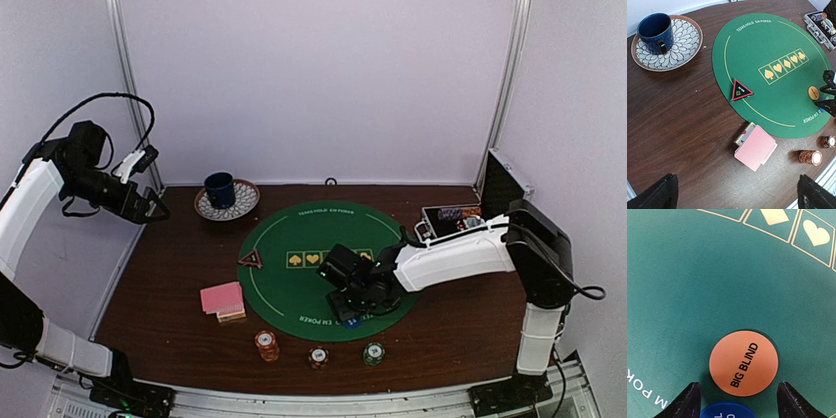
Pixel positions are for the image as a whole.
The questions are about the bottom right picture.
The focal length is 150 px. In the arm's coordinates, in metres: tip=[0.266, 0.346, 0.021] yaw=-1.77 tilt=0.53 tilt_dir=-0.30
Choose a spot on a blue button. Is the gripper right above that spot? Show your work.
Blue button: at (725, 409)
Spot straight below the gripper: (738, 389)
Gap right in the image: about -0.010 m
Gap up in the image: about -0.016 m
Image right, in the arm's axes = (cos(yaw), sin(yaw)) = (cos(-1.77), sin(-1.77)) = (-0.198, -0.980)
Image up, in the arm's axes = (-sin(yaw), cos(yaw)) = (0.980, -0.198)
Move = gap right * image right + gap up * image up = -0.010 * (-0.198, -0.980) + (-0.016) * (0.980, -0.198) = (-0.014, 0.013) m
New position = tip + move = (0.266, 0.346) + (-0.014, 0.013) = (0.252, 0.359) m
Distance to move = sqrt((-0.014)^2 + 0.013^2) = 0.019 m
Lined up (within 0.02 m)? 0.019 < 0.02, so yes
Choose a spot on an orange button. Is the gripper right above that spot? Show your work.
Orange button: at (743, 363)
Spot straight below the gripper: (738, 389)
Gap right in the image: about 0.004 m
Gap up in the image: about 0.019 m
Image right, in the arm's axes = (cos(yaw), sin(yaw)) = (cos(-1.77), sin(-1.77)) = (-0.198, -0.980)
Image up, in the arm's axes = (-sin(yaw), cos(yaw)) = (0.980, -0.198)
Move = gap right * image right + gap up * image up = 0.004 * (-0.198, -0.980) + 0.019 * (0.980, -0.198) = (0.018, -0.008) m
New position = tip + move = (0.266, 0.346) + (0.018, -0.008) = (0.284, 0.338) m
Distance to move = sqrt(0.018^2 + (-0.008)^2) = 0.01970 m
Lined up (within 0.02 m)? 0.01970 < 0.02, so yes
